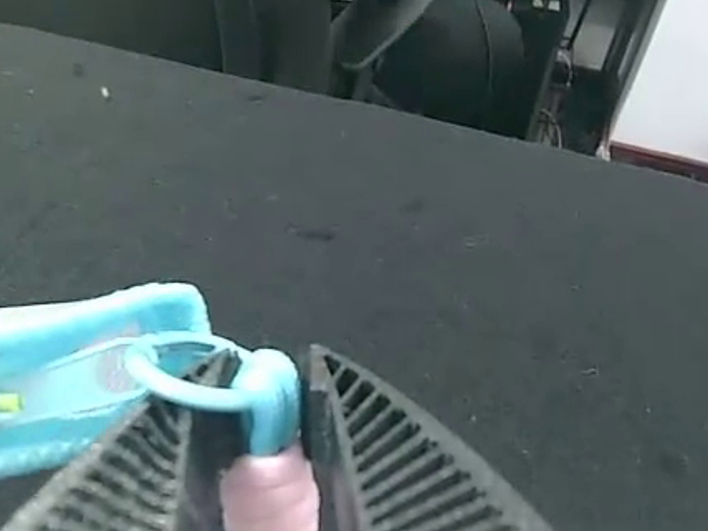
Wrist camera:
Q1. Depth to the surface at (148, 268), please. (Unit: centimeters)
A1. 31.0 cm

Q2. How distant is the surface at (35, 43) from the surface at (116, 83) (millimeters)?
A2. 69 mm

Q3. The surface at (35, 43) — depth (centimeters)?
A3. 44.1 cm

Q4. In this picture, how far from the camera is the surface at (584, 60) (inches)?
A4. 43.6 in

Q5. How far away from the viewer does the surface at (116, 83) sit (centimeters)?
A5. 41.6 cm

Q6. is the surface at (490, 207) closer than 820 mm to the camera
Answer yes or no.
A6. yes

